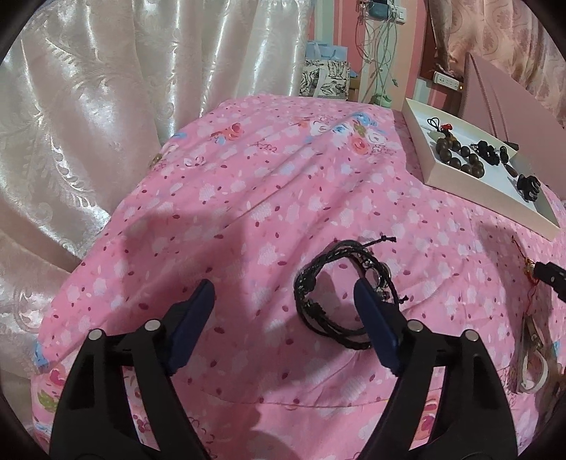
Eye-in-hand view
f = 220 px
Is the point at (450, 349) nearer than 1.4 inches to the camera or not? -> No.
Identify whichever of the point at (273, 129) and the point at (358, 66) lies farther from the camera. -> The point at (358, 66).
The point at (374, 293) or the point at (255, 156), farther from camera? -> The point at (255, 156).
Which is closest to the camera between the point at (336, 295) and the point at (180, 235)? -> The point at (336, 295).
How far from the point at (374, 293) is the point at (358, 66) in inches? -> 44.3 inches.
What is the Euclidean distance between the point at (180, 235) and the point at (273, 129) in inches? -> 7.0 inches.
